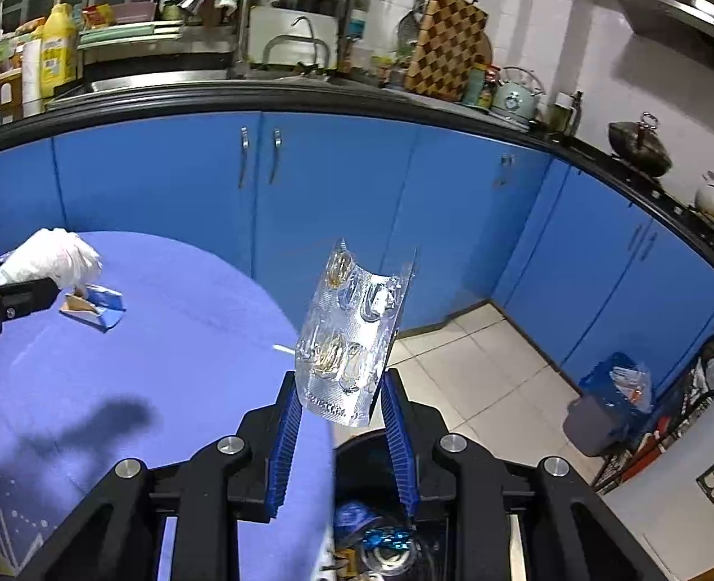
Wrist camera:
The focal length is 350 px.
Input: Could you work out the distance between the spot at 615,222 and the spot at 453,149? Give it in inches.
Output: 26.1 in
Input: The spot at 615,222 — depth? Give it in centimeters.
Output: 92.2 cm
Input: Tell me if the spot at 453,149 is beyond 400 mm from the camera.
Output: Yes
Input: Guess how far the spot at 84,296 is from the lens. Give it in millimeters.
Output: 292 mm
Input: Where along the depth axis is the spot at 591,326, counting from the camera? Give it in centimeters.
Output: 107.6 cm
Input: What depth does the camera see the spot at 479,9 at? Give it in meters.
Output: 0.910 m
